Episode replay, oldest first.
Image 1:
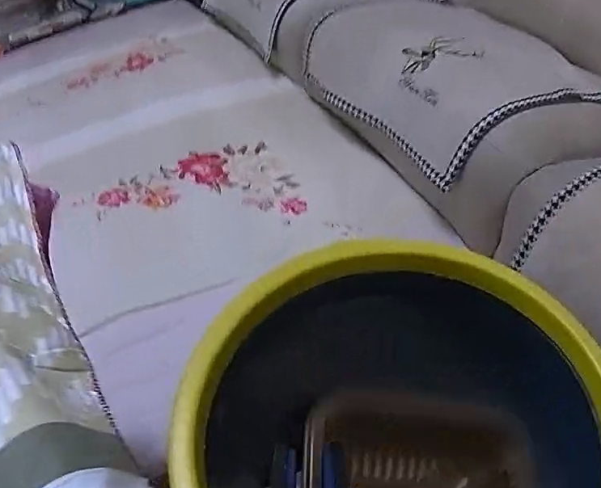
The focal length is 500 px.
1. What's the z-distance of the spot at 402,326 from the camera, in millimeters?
296 millimeters.
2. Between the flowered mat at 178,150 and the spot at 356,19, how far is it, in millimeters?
530 millimeters.
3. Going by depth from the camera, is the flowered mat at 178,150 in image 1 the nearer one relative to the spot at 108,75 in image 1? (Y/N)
Y.
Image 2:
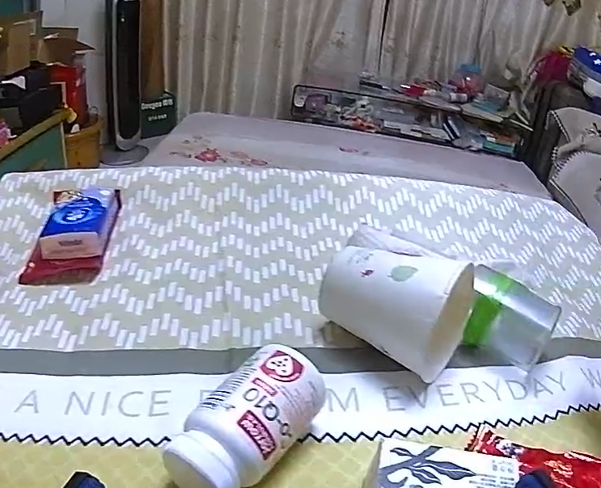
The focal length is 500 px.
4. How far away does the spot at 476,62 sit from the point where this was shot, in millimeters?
2708 millimeters.
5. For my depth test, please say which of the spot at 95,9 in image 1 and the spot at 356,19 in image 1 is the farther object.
The spot at 95,9 in image 1.
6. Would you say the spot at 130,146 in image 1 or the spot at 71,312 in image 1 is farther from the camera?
The spot at 130,146 in image 1.
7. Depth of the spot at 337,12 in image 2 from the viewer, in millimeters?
2659 millimeters.
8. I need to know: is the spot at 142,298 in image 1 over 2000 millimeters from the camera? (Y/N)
N.
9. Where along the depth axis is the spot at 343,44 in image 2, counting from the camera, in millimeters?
2734 millimeters.
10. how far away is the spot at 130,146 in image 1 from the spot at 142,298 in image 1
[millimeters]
507 millimeters.
